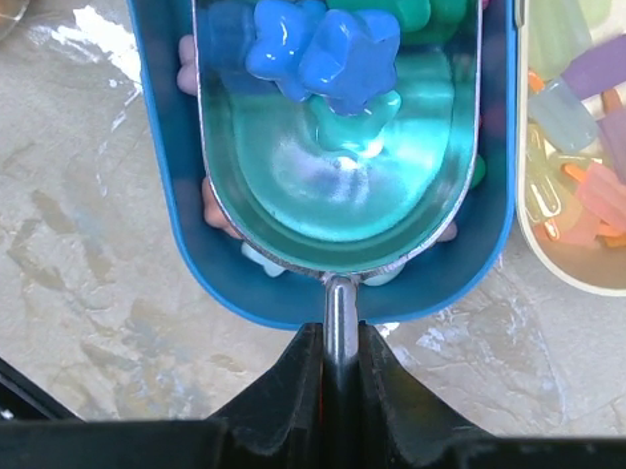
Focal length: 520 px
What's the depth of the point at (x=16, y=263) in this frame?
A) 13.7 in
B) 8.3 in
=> B)
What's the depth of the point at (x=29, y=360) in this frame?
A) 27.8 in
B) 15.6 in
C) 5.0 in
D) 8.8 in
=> D)
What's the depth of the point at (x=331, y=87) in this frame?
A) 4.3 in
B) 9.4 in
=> A)
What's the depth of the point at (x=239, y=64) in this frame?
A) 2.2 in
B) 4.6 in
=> B)
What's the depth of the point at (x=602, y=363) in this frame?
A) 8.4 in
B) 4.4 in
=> A)
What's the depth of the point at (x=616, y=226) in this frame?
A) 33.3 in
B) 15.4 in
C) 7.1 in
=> C)
